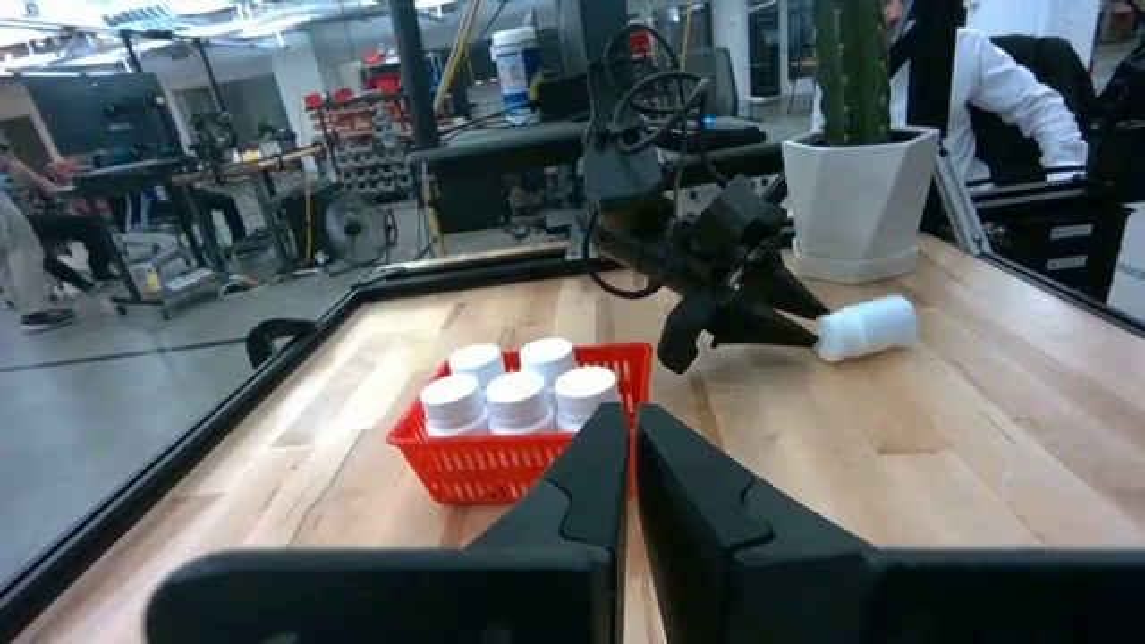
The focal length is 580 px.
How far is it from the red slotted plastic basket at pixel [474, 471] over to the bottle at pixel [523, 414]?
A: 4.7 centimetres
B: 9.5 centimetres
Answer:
A: 4.7 centimetres
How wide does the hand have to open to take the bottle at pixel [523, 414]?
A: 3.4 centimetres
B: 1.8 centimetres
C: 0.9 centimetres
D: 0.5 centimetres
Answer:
A: 3.4 centimetres
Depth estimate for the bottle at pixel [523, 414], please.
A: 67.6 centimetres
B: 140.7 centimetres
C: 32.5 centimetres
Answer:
C: 32.5 centimetres
